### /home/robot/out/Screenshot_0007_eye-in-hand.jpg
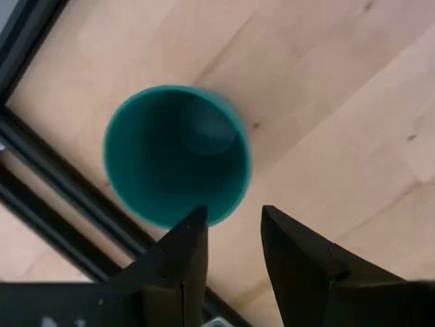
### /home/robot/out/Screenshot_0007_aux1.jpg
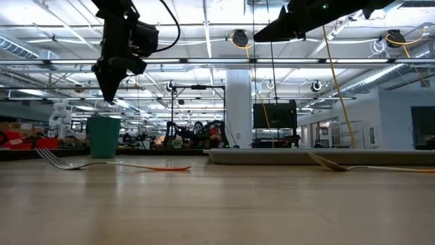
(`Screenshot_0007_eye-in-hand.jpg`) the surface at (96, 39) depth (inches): 8.9
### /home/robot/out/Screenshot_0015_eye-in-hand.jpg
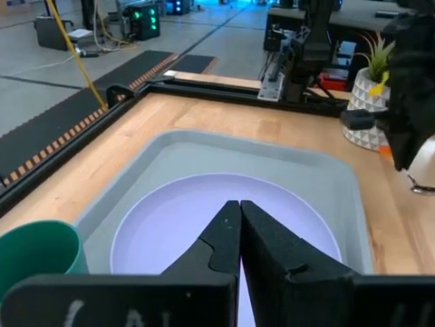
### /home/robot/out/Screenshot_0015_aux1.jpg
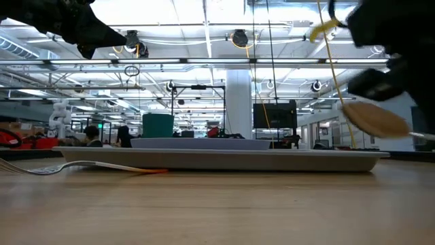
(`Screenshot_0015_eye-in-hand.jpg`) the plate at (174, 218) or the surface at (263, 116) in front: plate at (174, 218)
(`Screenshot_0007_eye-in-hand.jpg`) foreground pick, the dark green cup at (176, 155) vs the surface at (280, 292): surface at (280, 292)
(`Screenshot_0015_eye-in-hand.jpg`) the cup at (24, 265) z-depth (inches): 9.8
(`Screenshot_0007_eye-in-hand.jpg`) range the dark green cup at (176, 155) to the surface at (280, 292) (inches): 6.1
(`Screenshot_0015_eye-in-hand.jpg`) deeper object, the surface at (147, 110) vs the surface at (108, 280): surface at (147, 110)
